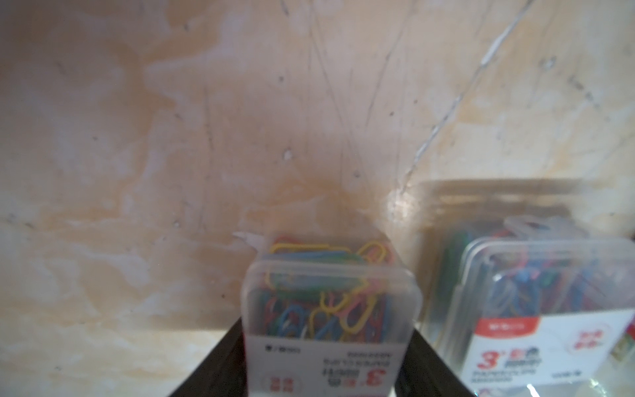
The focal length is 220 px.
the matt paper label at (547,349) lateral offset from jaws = 7.3 centimetres to the right.
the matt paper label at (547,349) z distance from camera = 7.1 centimetres.
